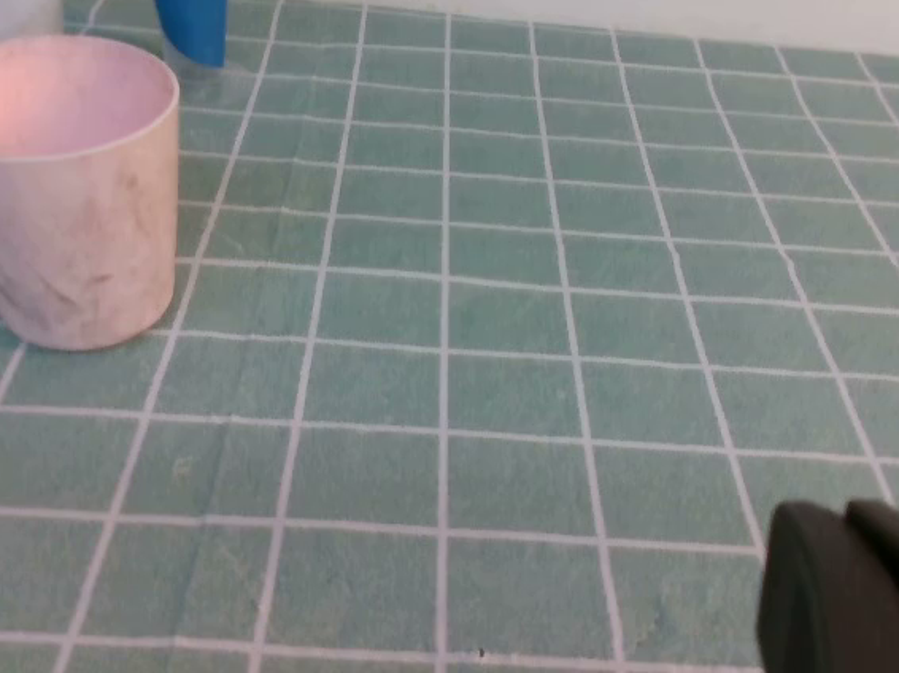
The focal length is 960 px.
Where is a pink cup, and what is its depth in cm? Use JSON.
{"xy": [65, 186], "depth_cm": 25.8}
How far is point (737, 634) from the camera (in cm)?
26.2
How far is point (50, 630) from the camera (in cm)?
24.3
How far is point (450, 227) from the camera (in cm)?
38.7
